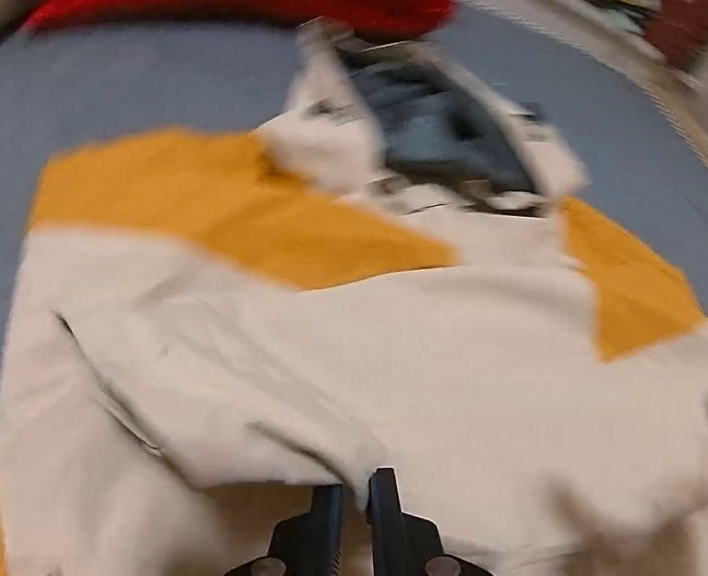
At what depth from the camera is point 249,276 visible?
22.8cm

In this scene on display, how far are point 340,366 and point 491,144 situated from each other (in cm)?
23.7

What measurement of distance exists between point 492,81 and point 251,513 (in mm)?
630

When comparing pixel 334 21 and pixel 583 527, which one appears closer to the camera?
pixel 583 527

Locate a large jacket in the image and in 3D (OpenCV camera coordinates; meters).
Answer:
(331, 334), at (-0.011, 0.022, 0.213)

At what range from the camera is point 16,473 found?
140 millimetres

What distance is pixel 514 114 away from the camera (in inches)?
13.70

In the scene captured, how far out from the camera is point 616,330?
27.0cm

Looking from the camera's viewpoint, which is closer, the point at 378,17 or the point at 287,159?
the point at 287,159

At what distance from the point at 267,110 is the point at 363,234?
208mm

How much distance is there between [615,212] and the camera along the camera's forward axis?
17.92 inches

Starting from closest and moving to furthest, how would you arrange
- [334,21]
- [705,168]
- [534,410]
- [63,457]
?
[63,457]
[534,410]
[334,21]
[705,168]

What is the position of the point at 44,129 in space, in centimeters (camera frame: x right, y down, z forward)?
(-27.1, -15.3, 31.1)

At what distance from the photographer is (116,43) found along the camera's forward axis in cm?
43.0

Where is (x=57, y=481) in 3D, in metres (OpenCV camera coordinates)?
(-0.125, 0.075, 0.143)

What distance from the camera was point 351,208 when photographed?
264 millimetres

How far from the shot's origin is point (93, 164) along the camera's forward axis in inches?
9.26

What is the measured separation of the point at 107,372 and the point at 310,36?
385mm
